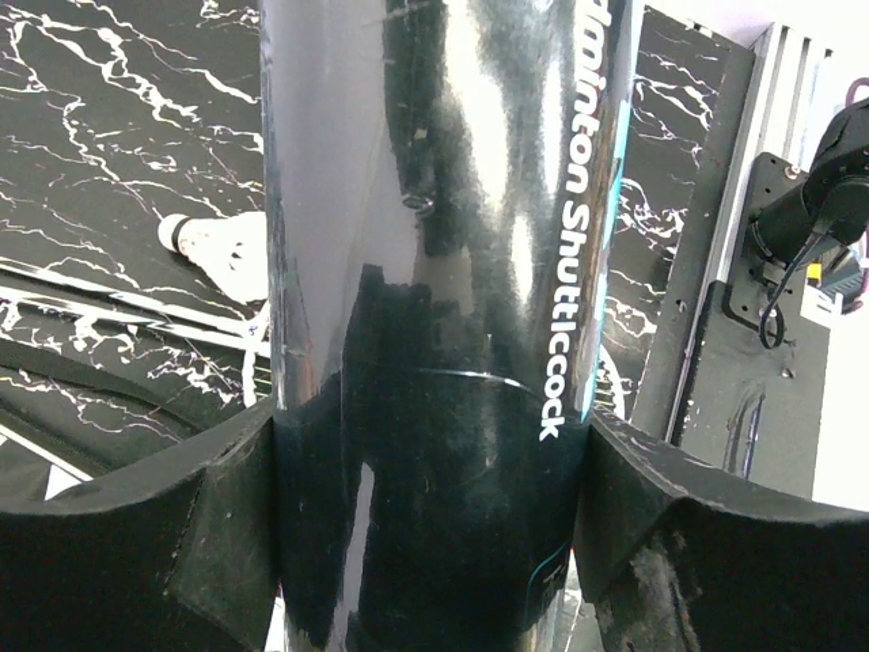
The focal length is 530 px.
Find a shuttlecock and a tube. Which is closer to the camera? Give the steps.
Shuttlecock: at (227, 245), depth ≈ 35.6 cm
Tube: at (444, 136), depth ≈ 7.2 cm
Comparison: 7.2 < 35.6
Closer: tube
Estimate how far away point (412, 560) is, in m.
0.088
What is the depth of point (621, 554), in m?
0.097
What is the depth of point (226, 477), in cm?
9.1
